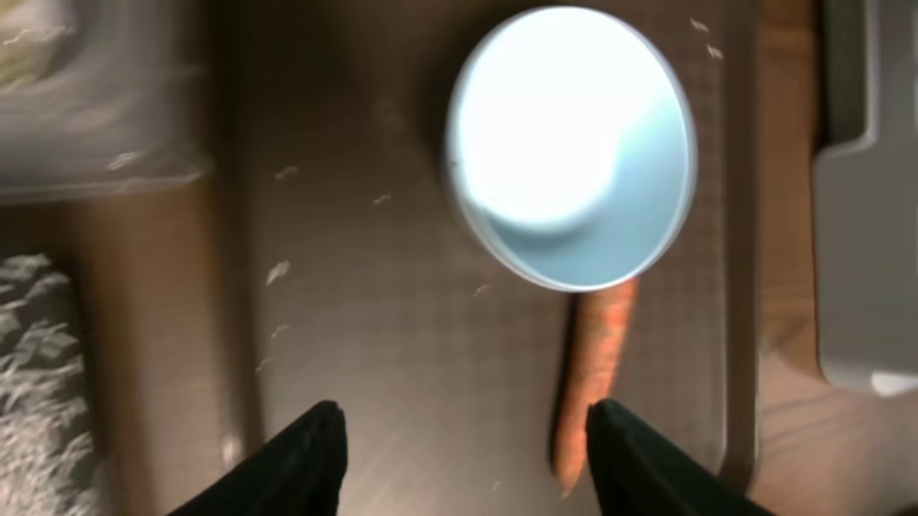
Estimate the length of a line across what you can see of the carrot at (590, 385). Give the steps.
Actual size ≈ 2.1 cm
Edges: (567, 380), (608, 389)
Size in the image = √((608 − 567)² + (389 − 380)²) = 42 px
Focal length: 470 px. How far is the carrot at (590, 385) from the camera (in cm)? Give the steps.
Distance = focal length × actual size ÷ size in the image = 470 × 2.1 ÷ 42 = 23.5 cm
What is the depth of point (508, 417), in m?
0.244
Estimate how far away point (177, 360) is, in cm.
19.0
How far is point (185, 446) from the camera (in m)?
0.192
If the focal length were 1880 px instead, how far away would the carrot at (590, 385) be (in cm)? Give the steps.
Distance = focal length × actual size ÷ size in the image = 1880 × 2.1 ÷ 42 = 94.0 cm
